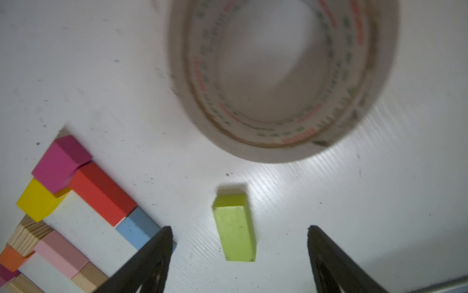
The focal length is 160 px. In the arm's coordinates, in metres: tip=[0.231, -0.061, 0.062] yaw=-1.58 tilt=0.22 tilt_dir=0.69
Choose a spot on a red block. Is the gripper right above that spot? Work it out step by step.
Red block: at (91, 183)
Spot straight below the gripper: (247, 184)
Offset right in the image ≈ -0.151 m
Offset up in the image ≈ -0.005 m
Image right, in the arm's axes = (cos(yaw), sin(yaw)) = (cos(-1.58), sin(-1.58)) = (-0.009, -1.000)
Image up, in the arm's axes = (-sin(yaw), cos(yaw)) = (1.000, -0.009)
Move = offset right × image right + offset up × image up = -0.151 × (-0.009, -1.000) + (-0.005) × (1.000, -0.009) = (-0.004, 0.151) m
Goal = tip + move = (0.231, -0.061) + (-0.004, 0.151) = (0.227, 0.090) m
Distance to move = √((-0.004)² + 0.151²) = 0.151 m
Lined up (within 0.02 m)? 0.151 ≥ 0.02, so no
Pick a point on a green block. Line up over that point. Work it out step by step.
Green block: at (231, 212)
Spot straight below the gripper: (247, 184)
Offset right in the image ≈ -0.012 m
Offset up in the image ≈ -0.017 m
Image right, in the arm's axes = (cos(yaw), sin(yaw)) = (cos(-1.58), sin(-1.58)) = (-0.009, -1.000)
Image up, in the arm's axes = (-sin(yaw), cos(yaw)) = (1.000, -0.009)
Move = offset right × image right + offset up × image up = -0.012 × (-0.009, -1.000) + (-0.017) × (1.000, -0.009) = (-0.017, 0.012) m
Goal = tip + move = (0.231, -0.061) + (-0.017, 0.012) = (0.214, -0.049) m
Distance to move = √((-0.017)² + 0.012²) = 0.021 m
Already lined up (within 0.02 m)? 0.021 ≥ 0.02, so no
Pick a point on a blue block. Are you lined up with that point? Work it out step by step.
Blue block: at (137, 228)
Spot straight below the gripper: (247, 184)
Offset right in the image ≈ -0.112 m
Offset up in the image ≈ -0.051 m
Image right, in the arm's axes = (cos(yaw), sin(yaw)) = (cos(-1.58), sin(-1.58)) = (-0.009, -1.000)
Image up, in the arm's axes = (-sin(yaw), cos(yaw)) = (1.000, -0.009)
Move = offset right × image right + offset up × image up = -0.112 × (-0.009, -1.000) + (-0.051) × (1.000, -0.009) = (-0.050, 0.112) m
Goal = tip + move = (0.231, -0.061) + (-0.050, 0.112) = (0.181, 0.051) m
Distance to move = √((-0.050)² + 0.112²) = 0.123 m
Lined up (within 0.02 m)? 0.123 ≥ 0.02, so no
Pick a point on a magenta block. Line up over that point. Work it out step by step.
Magenta block: at (65, 156)
Spot straight below the gripper: (247, 184)
Offset right in the image ≈ -0.171 m
Offset up in the image ≈ 0.020 m
Image right, in the arm's axes = (cos(yaw), sin(yaw)) = (cos(-1.58), sin(-1.58)) = (-0.009, -1.000)
Image up, in the arm's axes = (-sin(yaw), cos(yaw)) = (1.000, -0.009)
Move = offset right × image right + offset up × image up = -0.171 × (-0.009, -1.000) + 0.020 × (1.000, -0.009) = (0.022, 0.171) m
Goal = tip + move = (0.231, -0.061) + (0.022, 0.171) = (0.253, 0.110) m
Distance to move = √(0.022² + 0.171²) = 0.172 m
Already lined up (within 0.02 m)? 0.172 ≥ 0.02, so no
